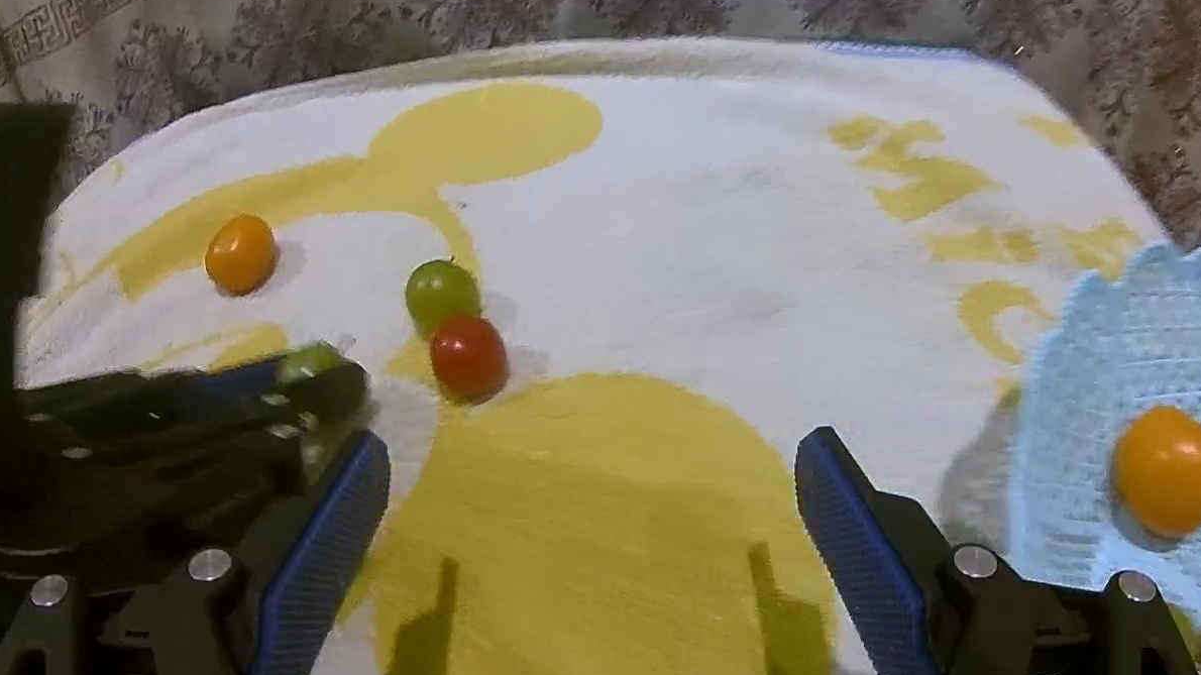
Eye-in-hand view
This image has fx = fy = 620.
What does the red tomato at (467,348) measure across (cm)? 2.7 cm.
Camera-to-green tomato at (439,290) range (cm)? 23.6 cm.
